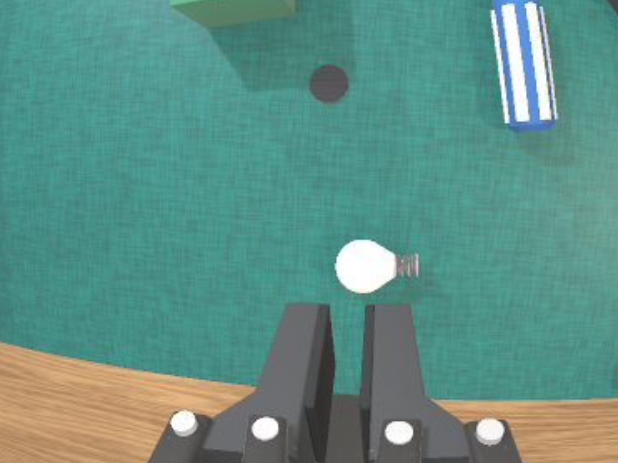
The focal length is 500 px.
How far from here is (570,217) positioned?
24.0 centimetres

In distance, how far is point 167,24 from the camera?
0.838 feet

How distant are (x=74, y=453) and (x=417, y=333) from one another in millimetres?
1305

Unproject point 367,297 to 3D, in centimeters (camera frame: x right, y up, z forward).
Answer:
(3.1, -3.5, 26.5)

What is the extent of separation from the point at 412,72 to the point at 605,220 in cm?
13.3

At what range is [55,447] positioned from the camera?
120.4 centimetres

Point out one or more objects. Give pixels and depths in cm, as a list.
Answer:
- screwdriver (518, 35): 20.7 cm
- coin (328, 84): 24.6 cm
- bulb (370, 265): 23.5 cm

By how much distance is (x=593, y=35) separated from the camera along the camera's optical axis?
0.221 m

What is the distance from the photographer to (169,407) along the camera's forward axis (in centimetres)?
111.2

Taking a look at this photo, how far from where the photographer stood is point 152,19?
10.08 inches

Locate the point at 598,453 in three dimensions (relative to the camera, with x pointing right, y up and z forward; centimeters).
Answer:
(68.5, -55.2, 98.0)

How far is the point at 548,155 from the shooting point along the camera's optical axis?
0.777ft

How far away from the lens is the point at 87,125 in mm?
272
